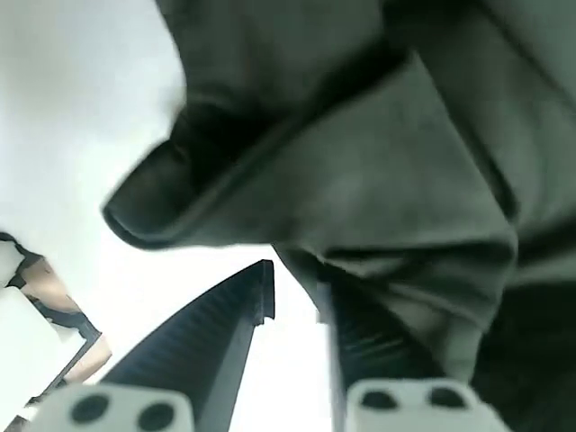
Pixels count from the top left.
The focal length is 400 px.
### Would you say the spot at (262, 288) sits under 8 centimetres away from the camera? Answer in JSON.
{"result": false}

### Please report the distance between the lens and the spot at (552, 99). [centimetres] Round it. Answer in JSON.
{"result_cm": 11}

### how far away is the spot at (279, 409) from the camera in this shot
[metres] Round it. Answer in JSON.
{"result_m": 0.22}

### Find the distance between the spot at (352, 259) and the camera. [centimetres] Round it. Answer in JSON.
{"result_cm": 14}

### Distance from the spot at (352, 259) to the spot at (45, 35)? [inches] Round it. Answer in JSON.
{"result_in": 5}

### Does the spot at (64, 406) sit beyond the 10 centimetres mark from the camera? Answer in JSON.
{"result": false}

